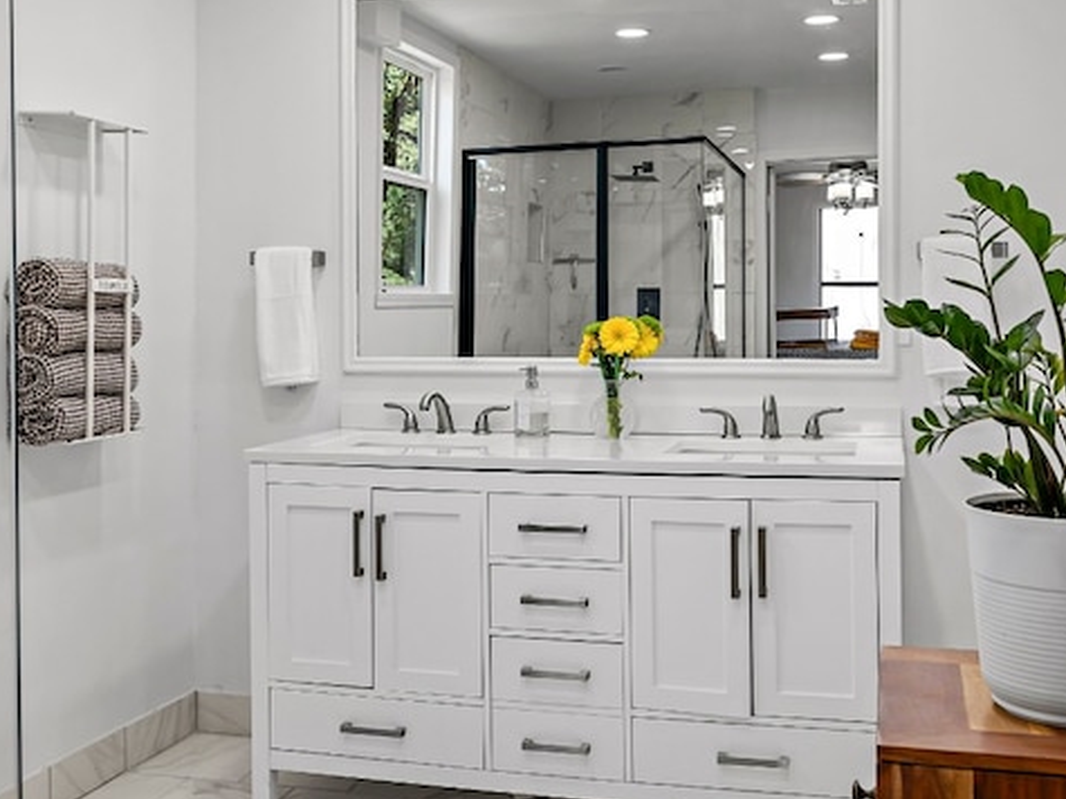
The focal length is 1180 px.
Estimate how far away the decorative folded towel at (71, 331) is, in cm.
265.0
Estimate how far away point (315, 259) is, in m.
3.328
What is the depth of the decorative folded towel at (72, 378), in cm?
266.6
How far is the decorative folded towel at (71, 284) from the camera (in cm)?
265.8
